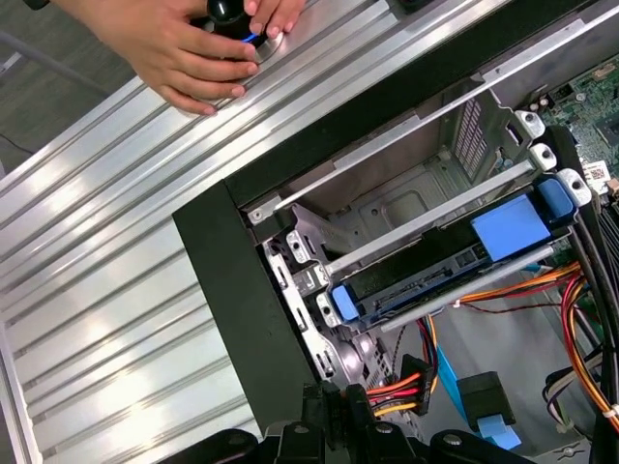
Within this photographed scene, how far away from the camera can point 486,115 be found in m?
0.201

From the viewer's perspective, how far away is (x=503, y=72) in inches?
6.56

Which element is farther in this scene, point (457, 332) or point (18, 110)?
point (18, 110)

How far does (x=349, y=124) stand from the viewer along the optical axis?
17.8 cm

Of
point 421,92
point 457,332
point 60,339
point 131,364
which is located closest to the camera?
point 421,92

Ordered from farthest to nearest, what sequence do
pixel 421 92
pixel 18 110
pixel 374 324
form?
pixel 18 110, pixel 374 324, pixel 421 92

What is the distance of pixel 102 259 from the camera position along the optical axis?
0.428 metres

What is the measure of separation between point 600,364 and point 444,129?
0.180m

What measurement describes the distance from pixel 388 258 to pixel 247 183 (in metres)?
0.079

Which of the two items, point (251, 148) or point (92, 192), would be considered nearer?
point (251, 148)

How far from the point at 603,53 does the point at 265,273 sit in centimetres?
29.3

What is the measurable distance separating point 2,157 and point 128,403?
1711mm

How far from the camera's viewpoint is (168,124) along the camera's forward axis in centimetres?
41.7

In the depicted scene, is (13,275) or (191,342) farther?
(13,275)

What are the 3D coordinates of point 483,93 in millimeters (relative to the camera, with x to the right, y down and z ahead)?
(85, -70, 186)

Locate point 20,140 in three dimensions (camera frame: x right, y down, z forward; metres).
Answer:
(-1.238, -0.409, 1.620)

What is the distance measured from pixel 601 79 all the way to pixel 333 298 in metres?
0.276

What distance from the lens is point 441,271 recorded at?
18.1 centimetres

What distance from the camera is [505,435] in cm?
12.8

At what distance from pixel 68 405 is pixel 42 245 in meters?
0.188

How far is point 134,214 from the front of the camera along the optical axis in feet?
1.380

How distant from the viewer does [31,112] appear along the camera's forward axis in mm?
1617

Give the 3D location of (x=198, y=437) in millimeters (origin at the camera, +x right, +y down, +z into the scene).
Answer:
(-109, 199, 374)
